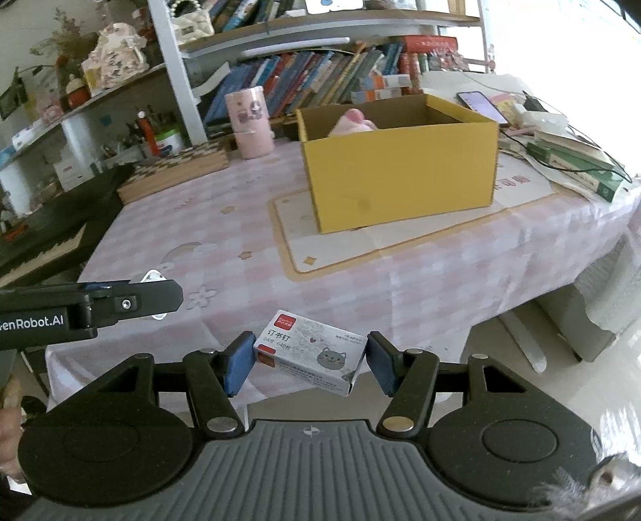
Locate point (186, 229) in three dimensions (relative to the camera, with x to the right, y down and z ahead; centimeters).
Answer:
(-19.7, -5.9, 45.2)

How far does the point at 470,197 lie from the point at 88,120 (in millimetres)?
1148

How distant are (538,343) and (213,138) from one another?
134.0 cm

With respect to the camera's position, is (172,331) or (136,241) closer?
(172,331)

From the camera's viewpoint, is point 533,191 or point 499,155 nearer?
point 533,191

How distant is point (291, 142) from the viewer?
69.5 centimetres

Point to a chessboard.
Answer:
(176, 172)

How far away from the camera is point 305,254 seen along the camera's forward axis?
342 mm

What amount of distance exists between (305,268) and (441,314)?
0.635ft

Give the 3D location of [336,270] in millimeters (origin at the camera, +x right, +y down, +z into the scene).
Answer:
(29, 5, 313)

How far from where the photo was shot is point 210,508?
0.110 feet

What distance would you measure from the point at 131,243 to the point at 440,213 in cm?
49.6

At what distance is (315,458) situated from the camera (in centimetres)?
4.7

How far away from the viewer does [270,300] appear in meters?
0.30

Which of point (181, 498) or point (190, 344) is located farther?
point (190, 344)

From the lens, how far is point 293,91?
76.9 centimetres

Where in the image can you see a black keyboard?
[48,225]

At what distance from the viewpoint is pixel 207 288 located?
0.33m

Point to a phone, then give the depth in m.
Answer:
(479,104), 0.567 m

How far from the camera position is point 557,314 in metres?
0.86
